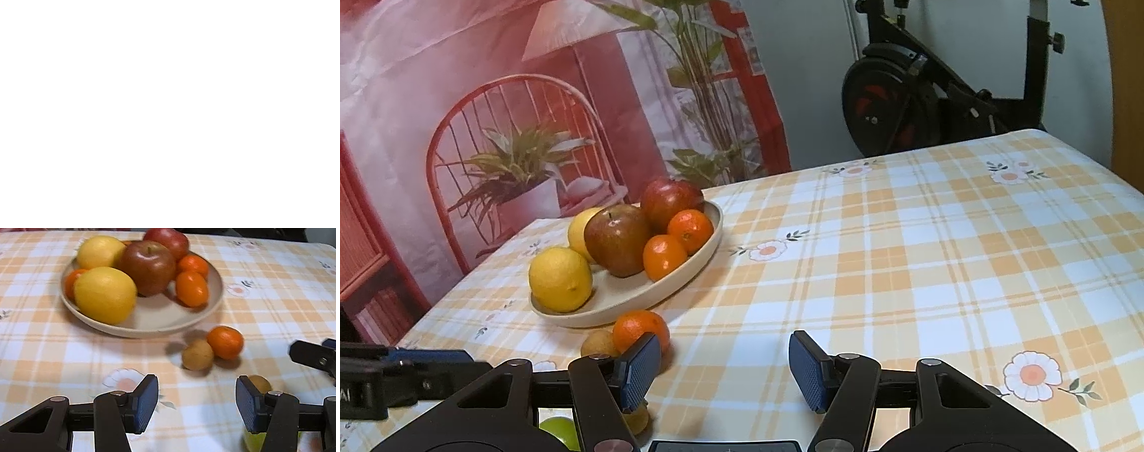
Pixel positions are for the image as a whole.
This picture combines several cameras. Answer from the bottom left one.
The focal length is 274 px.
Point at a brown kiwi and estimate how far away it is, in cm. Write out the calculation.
Location: (197, 355)
Endpoints: (181, 355), (214, 355)
Apparent size = 214 - 181 = 33 px
Actual size ≈ 2.9 cm
Distance from the camera = focal length · actual size / apparent size = 274 · 2.9 / 33 = 24.1 cm
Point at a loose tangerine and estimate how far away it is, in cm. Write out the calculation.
Location: (225, 341)
Endpoints: (206, 336), (242, 349)
Apparent size = √((242 - 206)² + (349 - 336)²) = 38 px
Actual size ≈ 3.6 cm
Distance from the camera = focal length · actual size / apparent size = 274 · 3.6 / 38 = 26.0 cm
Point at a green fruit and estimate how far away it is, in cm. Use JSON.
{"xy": [252, 441], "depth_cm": 18.0}
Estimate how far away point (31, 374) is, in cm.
21.4
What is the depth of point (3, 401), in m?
0.18
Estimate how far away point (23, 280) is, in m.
0.32
